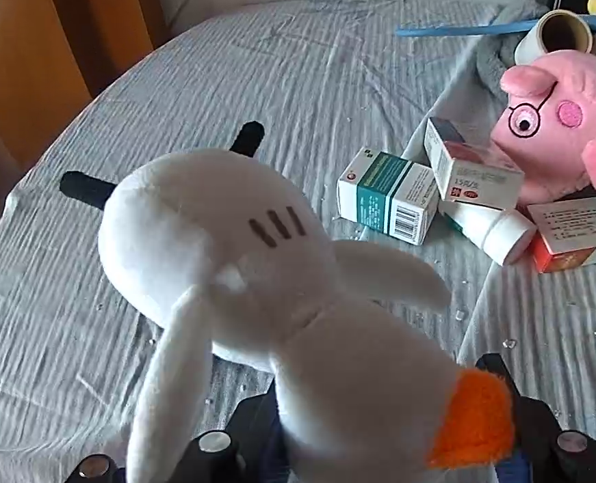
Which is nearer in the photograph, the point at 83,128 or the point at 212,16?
the point at 83,128

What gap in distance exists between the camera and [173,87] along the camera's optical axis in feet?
1.42

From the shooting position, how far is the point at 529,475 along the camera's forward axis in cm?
5.9

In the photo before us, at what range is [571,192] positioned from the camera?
0.23 m

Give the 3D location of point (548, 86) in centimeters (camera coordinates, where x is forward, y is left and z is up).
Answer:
(20.8, -14.6, 9.7)

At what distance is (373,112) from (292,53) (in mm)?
152

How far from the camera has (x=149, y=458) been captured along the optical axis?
65 millimetres

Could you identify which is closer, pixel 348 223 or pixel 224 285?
pixel 224 285

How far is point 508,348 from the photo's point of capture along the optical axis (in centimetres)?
20.3

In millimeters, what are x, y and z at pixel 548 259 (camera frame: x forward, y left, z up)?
(215, -146, -10)

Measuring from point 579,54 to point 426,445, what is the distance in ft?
0.84

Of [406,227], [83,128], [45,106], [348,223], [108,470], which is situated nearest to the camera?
[108,470]

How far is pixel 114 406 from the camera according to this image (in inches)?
8.76

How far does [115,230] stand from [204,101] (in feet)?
1.12

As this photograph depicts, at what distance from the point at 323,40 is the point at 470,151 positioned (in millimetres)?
315

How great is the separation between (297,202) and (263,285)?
25 millimetres

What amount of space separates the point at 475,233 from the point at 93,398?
257mm

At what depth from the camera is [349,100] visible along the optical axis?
1.197 feet

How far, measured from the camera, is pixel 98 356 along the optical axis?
24.6 cm

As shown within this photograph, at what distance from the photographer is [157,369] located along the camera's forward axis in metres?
0.07

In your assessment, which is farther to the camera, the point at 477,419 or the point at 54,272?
the point at 54,272

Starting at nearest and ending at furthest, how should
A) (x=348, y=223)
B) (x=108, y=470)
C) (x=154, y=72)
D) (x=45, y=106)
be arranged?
1. (x=108, y=470)
2. (x=348, y=223)
3. (x=154, y=72)
4. (x=45, y=106)

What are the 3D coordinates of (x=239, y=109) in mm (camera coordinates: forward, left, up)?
(380, 58, 123)
